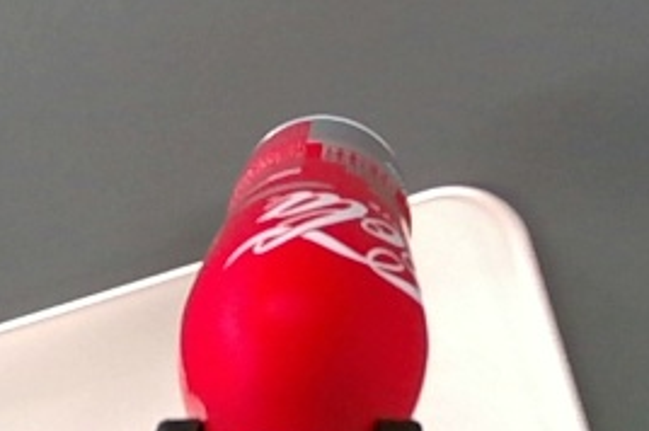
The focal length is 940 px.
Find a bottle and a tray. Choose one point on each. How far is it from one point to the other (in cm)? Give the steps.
Bottle: pixel (303, 323), depth ≈ 16.6 cm
Tray: pixel (13, 420), depth ≈ 48.2 cm
Gap in the image plane ≈ 19.5 cm
Depth gap = 48.2 - 16.6 = 31.6 cm
Straight-line distance = √(gap in the image plane² + depth gap²) = √(19.5² + 31.6²) = 37.1 cm
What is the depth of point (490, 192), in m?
0.449
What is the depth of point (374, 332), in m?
0.171
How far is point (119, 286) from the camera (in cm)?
46.4
